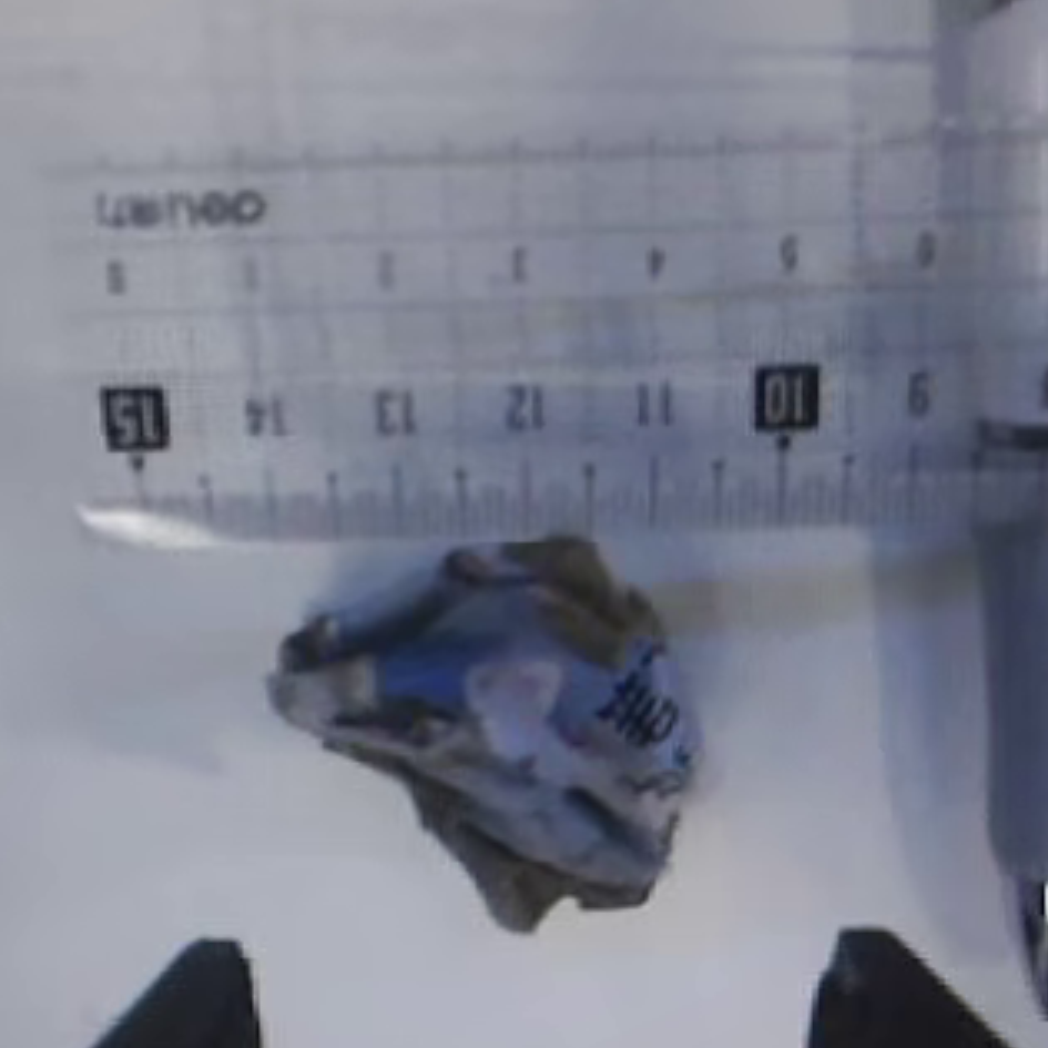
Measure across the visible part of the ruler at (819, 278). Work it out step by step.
Real size ≈ 3.1 cm
Opposite edges: (816, 129), (825, 525)
Apparent size = √((825 − 816)² + (525 − 129)²) = 396 px
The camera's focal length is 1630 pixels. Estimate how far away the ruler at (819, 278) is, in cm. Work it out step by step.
Distance from the camera = focal length × real size ÷ apparent size = 1630 × 3.1 ÷ 396 = 12.8 cm
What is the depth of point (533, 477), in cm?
13.2
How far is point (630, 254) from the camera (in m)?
0.13
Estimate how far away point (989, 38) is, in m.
0.12
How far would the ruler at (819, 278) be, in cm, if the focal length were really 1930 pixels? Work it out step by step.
Distance from the camera = focal length × real size ÷ apparent size = 1930 × 3.1 ÷ 396 = 15.1 cm
